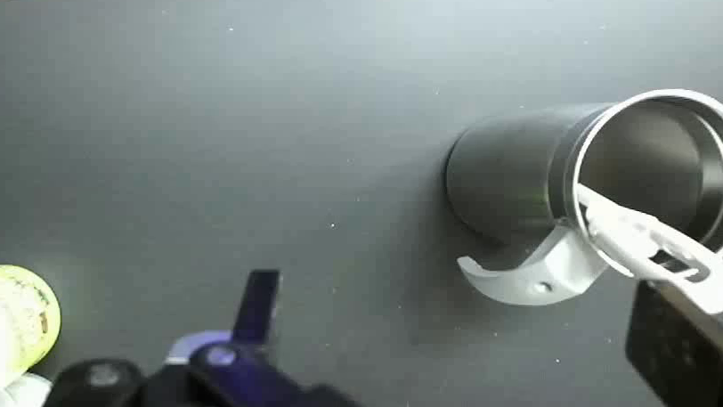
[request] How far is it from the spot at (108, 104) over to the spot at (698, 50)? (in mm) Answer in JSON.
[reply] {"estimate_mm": 464}
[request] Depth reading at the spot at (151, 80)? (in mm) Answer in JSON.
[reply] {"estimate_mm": 497}
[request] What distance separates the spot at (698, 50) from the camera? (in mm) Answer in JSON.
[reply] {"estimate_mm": 533}
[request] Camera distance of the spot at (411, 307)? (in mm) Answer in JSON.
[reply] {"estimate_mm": 526}
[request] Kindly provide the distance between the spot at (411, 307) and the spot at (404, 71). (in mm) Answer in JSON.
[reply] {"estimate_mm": 187}
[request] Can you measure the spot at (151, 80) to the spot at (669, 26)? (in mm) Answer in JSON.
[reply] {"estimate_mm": 406}
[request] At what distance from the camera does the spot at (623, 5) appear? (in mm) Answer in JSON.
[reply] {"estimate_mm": 526}
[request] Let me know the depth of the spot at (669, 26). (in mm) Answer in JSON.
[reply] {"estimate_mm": 530}
